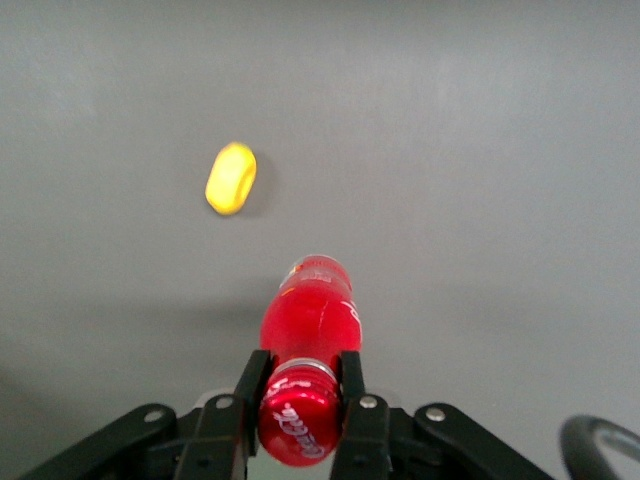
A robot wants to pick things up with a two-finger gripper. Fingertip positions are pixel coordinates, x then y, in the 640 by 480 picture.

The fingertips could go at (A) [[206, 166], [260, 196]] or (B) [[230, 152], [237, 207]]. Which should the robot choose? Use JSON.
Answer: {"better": "A", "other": "too_narrow"}

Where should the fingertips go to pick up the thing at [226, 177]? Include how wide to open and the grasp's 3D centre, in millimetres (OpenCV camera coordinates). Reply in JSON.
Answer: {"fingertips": [[208, 170], [259, 189]], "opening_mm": 67, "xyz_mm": [-111, -74, 473]}

